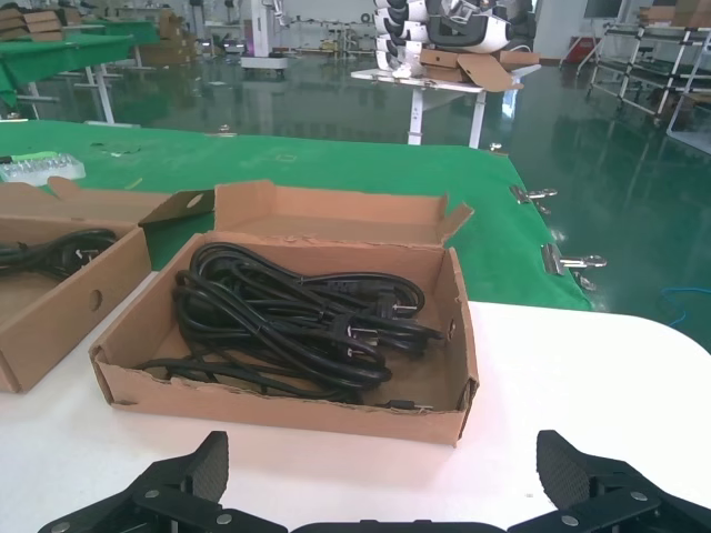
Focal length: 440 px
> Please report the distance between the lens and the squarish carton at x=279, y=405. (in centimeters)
about 26.7 cm
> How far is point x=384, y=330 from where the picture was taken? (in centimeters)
about 33.8 cm
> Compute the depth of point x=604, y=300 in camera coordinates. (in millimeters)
about 1607 mm
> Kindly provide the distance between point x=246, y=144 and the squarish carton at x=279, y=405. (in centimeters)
about 71.8 cm
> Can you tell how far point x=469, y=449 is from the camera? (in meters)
about 0.283 m
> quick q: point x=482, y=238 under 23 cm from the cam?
no
